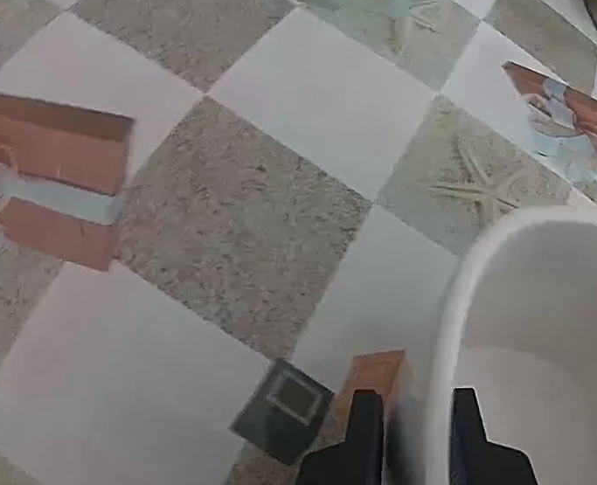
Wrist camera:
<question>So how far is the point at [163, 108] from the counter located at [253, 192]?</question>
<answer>4.1 centimetres</answer>
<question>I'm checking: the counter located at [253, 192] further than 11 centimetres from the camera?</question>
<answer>yes</answer>
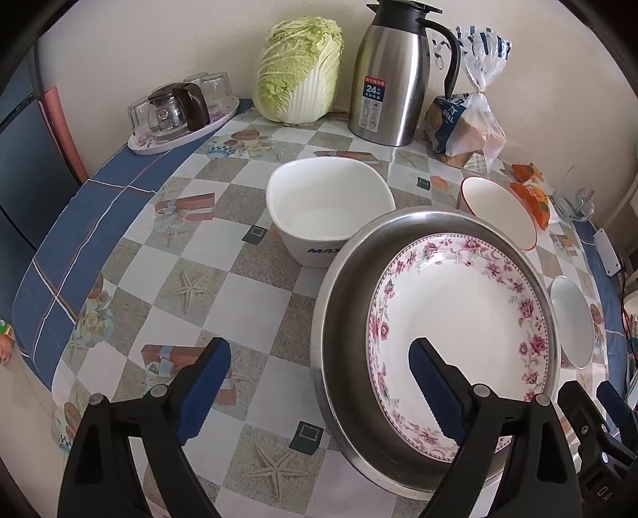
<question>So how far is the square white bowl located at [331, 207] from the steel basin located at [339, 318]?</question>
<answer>16.0 centimetres</answer>
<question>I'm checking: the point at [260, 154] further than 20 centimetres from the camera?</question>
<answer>yes</answer>
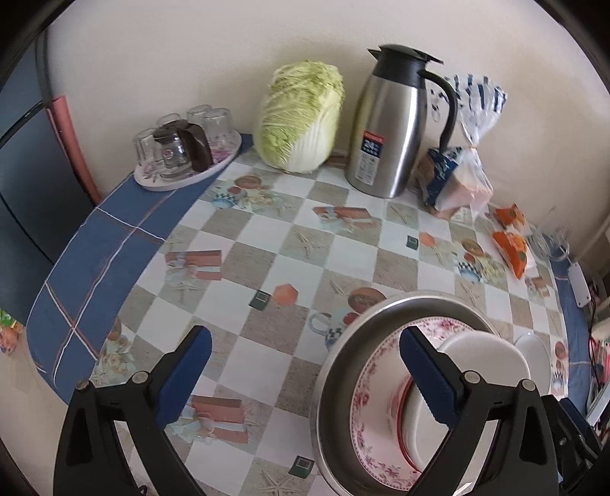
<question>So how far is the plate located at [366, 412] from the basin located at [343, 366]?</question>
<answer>5.4 centimetres</answer>
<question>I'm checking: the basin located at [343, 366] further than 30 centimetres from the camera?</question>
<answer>no</answer>
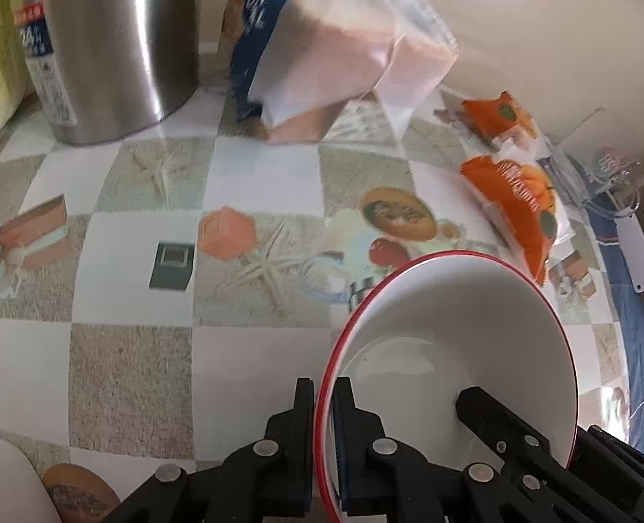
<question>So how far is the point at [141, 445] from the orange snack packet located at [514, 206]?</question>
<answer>26.5 centimetres</answer>
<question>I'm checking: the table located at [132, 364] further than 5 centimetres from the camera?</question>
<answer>yes</answer>
